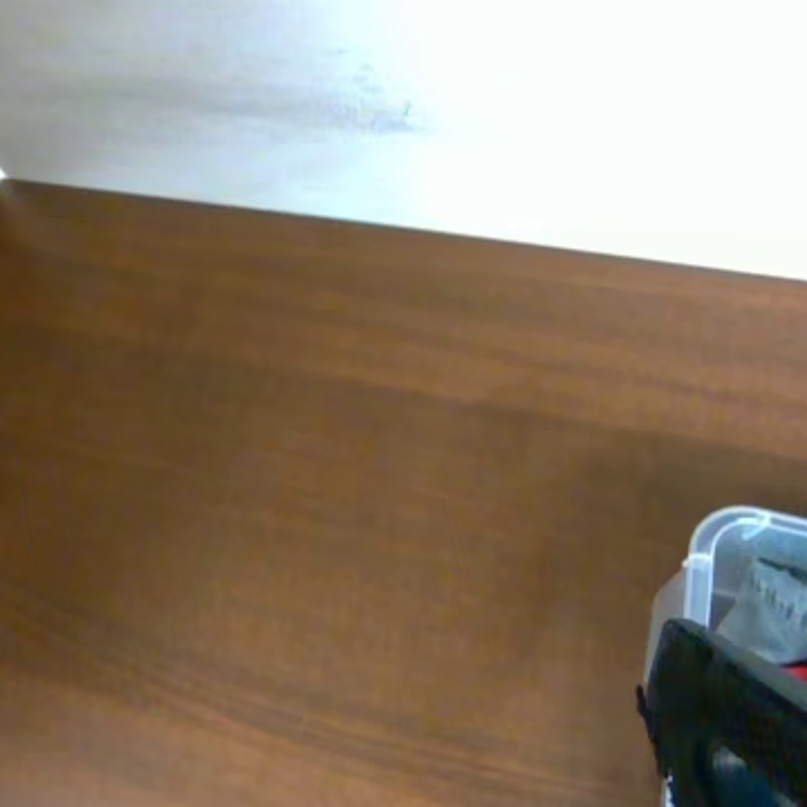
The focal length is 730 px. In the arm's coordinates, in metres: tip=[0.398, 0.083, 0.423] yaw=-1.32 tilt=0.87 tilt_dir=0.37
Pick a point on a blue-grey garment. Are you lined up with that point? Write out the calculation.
Blue-grey garment: at (792, 617)
Spot straight below the gripper: (393, 710)
Gap right in the picture: about 0.217 m
Gap up in the picture: about 0.046 m
Picture right, in the arm's axes = (cos(yaw), sin(yaw)) = (cos(-1.32), sin(-1.32)) = (0.248, -0.969)
Picture up, in the arm's axes = (-sin(yaw), cos(yaw)) = (0.969, 0.248)
Move = gap right * picture right + gap up * picture up = 0.217 * (0.248, -0.969) + 0.046 * (0.969, 0.248) = (0.098, -0.199) m
Goal = tip + move = (0.398, 0.083) + (0.098, -0.199) = (0.496, -0.116) m
Distance to move = sqrt(0.098^2 + (-0.199)^2) = 0.222 m
Lined up (within 0.02 m)? 0.222 >= 0.02, so no
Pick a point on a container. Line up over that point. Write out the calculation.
Container: at (743, 534)
Spot straight below the gripper: (393, 710)
Gap right in the picture: about 0.191 m
Gap up in the picture: about 0.085 m
Picture right, in the arm's axes = (cos(yaw), sin(yaw)) = (cos(-1.32), sin(-1.32)) = (0.248, -0.969)
Picture up, in the arm's axes = (-sin(yaw), cos(yaw)) = (0.969, 0.248)
Move = gap right * picture right + gap up * picture up = 0.191 * (0.248, -0.969) + 0.085 * (0.969, 0.248) = (0.130, -0.164) m
Goal = tip + move = (0.398, 0.083) + (0.130, -0.164) = (0.528, -0.081) m
Distance to move = sqrt(0.130^2 + (-0.164)^2) = 0.209 m
Lined up to begin with (within 0.02 m)? 0.209 >= 0.02, so no
